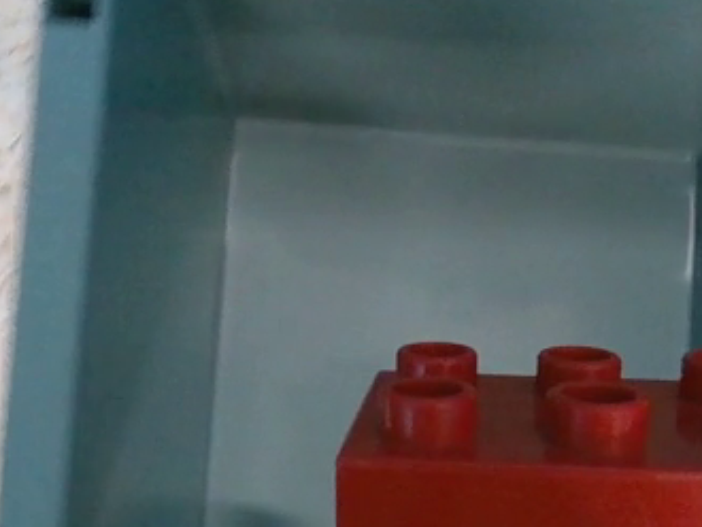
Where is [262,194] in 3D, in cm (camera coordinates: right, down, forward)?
(-2.4, -1.8, 22.9)

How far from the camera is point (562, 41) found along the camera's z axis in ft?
0.561

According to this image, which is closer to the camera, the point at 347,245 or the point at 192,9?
the point at 192,9

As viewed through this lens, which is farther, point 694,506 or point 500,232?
point 500,232

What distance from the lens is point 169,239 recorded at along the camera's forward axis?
16.3 cm

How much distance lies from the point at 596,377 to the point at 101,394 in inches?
2.87

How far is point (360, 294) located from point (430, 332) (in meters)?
0.022

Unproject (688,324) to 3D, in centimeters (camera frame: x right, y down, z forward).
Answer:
(9.2, 1.7, 22.4)

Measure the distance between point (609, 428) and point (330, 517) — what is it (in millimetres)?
156

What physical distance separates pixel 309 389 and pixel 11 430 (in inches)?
4.65

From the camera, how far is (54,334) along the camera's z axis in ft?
0.361

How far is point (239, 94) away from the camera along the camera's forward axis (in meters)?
0.213

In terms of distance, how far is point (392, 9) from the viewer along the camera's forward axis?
16.4 cm

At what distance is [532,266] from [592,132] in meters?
0.038

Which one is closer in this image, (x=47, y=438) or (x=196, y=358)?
(x=47, y=438)

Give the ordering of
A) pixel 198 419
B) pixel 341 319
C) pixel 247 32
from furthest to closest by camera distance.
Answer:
pixel 341 319
pixel 198 419
pixel 247 32

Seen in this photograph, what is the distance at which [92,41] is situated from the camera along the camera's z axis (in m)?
0.117

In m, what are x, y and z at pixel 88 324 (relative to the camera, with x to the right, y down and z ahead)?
(-0.036, 0.008, 0.114)

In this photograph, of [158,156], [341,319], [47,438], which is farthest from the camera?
[341,319]

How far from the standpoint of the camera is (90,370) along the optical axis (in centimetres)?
11.6

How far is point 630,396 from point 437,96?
0.457 feet

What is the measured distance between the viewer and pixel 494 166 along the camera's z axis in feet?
0.754

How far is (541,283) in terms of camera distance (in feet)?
0.742
